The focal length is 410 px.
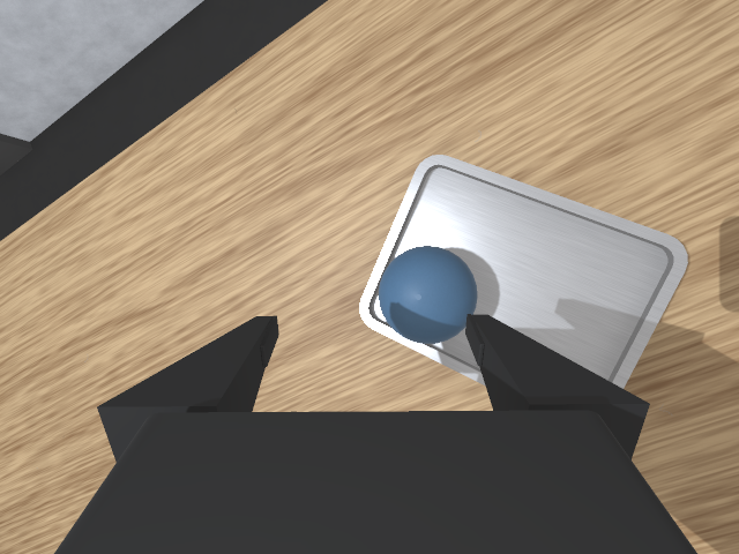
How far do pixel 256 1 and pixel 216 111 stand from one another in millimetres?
1109

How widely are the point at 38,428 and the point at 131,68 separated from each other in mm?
1321

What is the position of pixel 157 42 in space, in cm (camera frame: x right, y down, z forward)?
(-65.9, -73.1, 129.0)

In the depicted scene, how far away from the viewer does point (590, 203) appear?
24.5 centimetres

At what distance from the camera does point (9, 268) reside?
0.39 m

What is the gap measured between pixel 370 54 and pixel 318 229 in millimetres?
124

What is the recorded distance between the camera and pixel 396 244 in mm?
273

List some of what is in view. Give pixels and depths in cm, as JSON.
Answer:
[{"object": "tray", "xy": [535, 267], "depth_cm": 25.1}, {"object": "ball", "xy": [427, 294], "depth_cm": 21.3}]

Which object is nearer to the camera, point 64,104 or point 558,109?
point 558,109

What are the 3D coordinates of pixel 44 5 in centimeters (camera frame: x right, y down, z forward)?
(-82.8, -69.2, 105.6)

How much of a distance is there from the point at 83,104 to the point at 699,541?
176.8cm

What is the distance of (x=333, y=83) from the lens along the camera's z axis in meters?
0.29

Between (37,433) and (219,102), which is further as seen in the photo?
(37,433)

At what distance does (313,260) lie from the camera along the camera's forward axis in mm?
297

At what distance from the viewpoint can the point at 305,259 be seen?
299mm

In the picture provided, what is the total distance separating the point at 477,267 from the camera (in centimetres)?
26.1

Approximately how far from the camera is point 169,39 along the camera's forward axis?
127.7 centimetres

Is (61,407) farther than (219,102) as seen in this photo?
Yes
